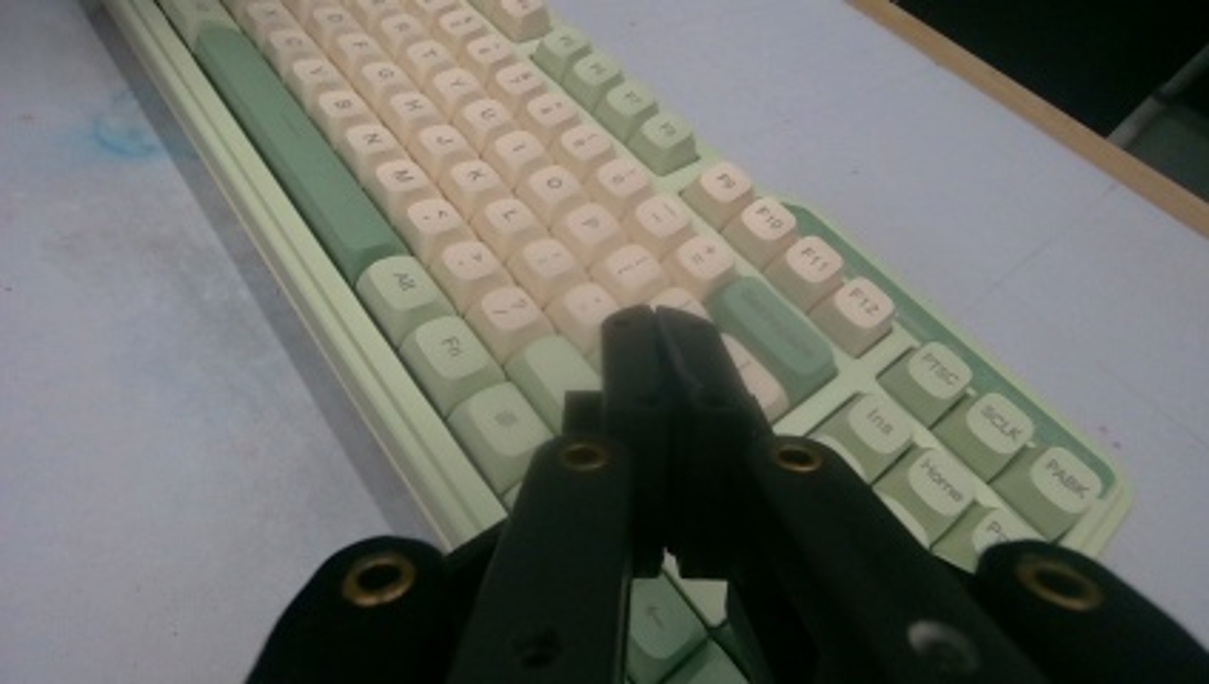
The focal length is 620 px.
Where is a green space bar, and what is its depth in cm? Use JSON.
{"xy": [357, 237], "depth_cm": 16.4}
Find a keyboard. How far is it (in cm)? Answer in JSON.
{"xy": [480, 198], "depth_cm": 18.2}
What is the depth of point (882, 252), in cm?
25.5
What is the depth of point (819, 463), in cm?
7.2
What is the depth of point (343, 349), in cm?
15.4
